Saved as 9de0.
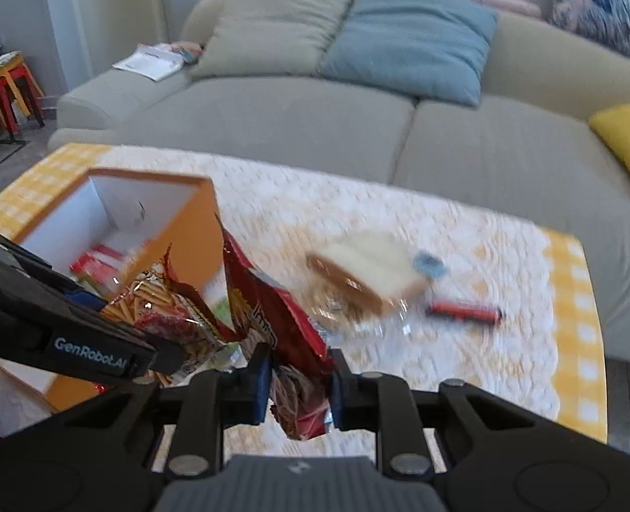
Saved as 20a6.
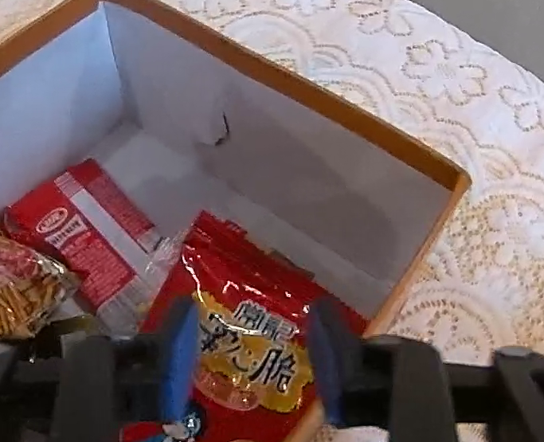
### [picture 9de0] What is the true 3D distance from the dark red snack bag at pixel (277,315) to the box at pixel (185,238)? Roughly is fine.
282 millimetres.

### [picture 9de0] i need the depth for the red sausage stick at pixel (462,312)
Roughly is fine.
391 millimetres.

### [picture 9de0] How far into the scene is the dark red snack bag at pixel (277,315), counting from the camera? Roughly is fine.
127 millimetres.

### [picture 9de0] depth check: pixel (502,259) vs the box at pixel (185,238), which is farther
Pixel (502,259).

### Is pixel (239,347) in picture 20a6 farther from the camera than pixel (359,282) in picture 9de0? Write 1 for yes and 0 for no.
0

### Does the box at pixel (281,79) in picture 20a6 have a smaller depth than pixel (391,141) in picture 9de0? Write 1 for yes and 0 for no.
1

